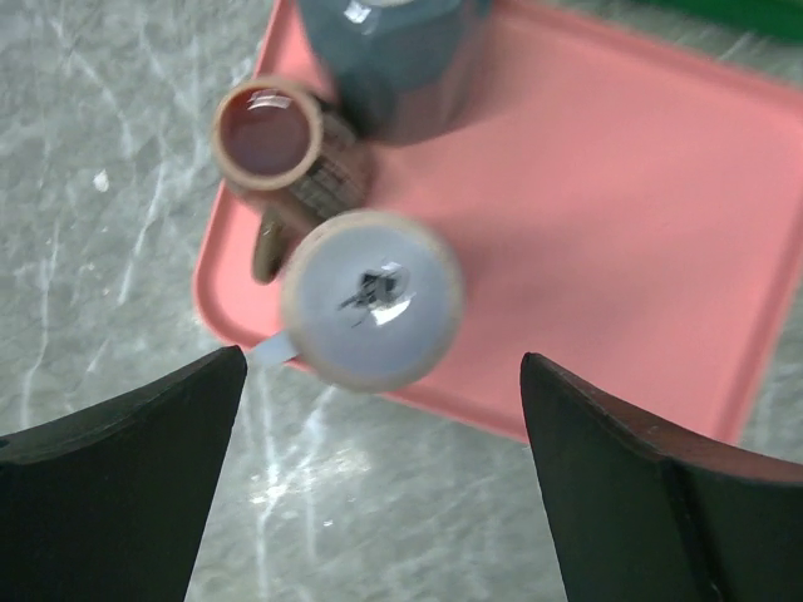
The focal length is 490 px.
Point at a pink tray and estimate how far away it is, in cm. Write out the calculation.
Pixel: (615, 197)
Endpoints: (380, 174), (787, 303)
Size in pixels = sqrt((787 - 380)^2 + (303 - 174)^2) = 427 px
Physical size: about 23.0 cm
Distance from the camera = focal length * physical size / size in pixels = 490 * 23.0 / 427 = 26.4 cm
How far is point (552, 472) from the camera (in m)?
0.118
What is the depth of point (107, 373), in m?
0.280
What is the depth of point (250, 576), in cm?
28.7
